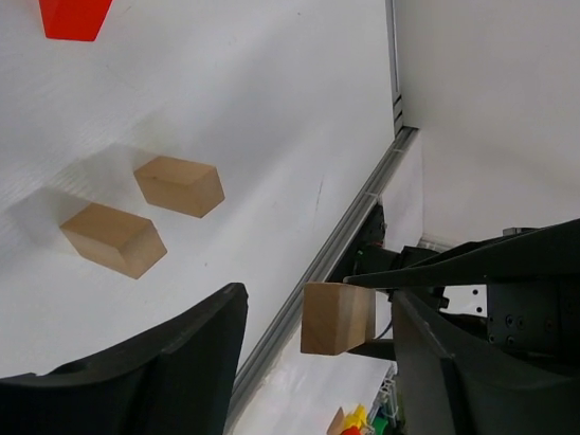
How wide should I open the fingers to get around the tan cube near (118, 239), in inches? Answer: From the image, the width of the tan cube near (118, 239) is estimated at 1.2 in.
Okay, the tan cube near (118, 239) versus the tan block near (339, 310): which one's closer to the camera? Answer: Of the tan cube near (118, 239) and the tan block near (339, 310), the one in front from the camera's view is the tan block.
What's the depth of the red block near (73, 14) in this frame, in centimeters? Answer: Measured from the camera, the red block near (73, 14) is 20.0 cm away.
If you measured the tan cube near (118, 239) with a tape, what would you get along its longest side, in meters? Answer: Based on the photo, the length of the tan cube near (118, 239) is estimated at 0.055 m.
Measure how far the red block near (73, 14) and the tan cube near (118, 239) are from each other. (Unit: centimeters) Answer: The segment joining the red block near (73, 14) and the tan cube near (118, 239) has a length of 11.1 cm.
